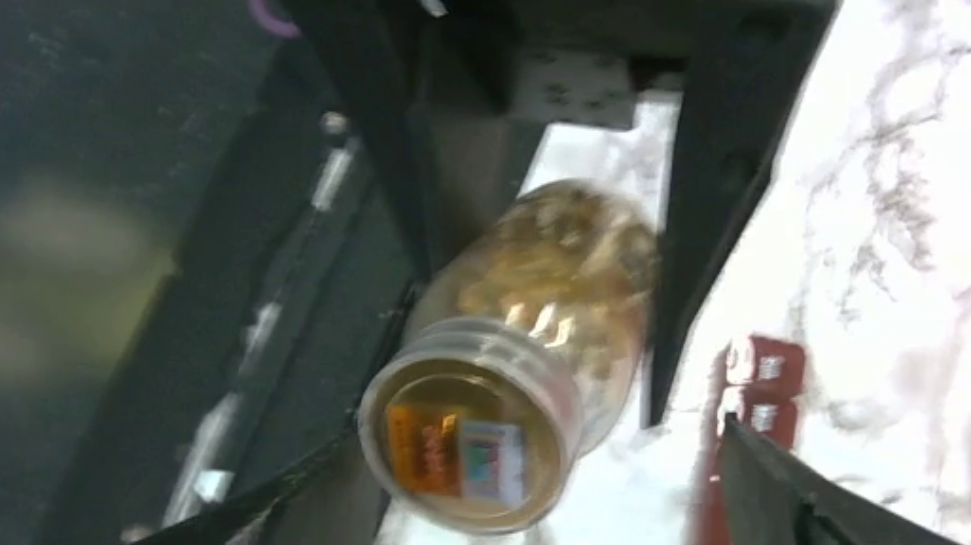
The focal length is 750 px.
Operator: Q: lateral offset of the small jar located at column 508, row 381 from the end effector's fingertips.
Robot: left: 0.6 centimetres
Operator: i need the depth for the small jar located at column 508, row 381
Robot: about 12.4 centimetres
